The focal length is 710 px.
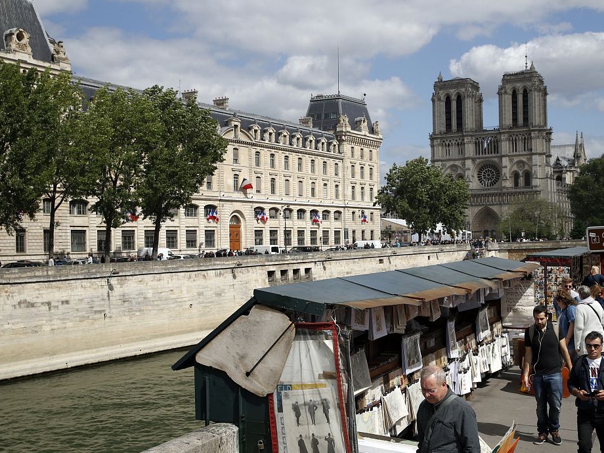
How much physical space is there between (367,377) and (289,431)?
6.62ft

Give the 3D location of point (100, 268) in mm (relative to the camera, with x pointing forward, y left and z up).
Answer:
(28883, 8007, -1667)

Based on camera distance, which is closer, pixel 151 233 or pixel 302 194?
pixel 151 233

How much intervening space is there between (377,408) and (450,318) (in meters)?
3.15

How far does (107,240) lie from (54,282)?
8382mm

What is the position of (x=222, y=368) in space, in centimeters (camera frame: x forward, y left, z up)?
(630, 69, -125)

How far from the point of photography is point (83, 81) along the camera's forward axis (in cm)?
5228

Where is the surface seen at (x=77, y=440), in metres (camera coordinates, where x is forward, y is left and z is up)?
(16.71, 5.17, -4.94)

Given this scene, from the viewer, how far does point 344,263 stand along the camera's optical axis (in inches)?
1894

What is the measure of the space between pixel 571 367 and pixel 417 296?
6.72 ft

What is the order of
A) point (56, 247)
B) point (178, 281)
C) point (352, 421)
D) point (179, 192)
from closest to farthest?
point (352, 421) → point (178, 281) → point (179, 192) → point (56, 247)

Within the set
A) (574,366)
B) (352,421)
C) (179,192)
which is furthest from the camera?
(179,192)

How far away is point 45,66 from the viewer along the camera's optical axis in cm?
4471

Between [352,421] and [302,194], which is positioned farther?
[302,194]

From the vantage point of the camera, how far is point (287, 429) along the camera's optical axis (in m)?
6.12

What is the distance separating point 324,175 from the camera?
76.5 metres

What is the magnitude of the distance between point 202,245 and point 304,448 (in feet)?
177

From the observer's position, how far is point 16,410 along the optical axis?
786 inches

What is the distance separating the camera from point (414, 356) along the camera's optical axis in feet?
30.6

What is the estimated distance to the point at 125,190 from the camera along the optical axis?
3633 cm

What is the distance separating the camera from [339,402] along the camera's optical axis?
6.15m

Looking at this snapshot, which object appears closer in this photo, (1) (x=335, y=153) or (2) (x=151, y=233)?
(2) (x=151, y=233)

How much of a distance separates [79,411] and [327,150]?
198ft
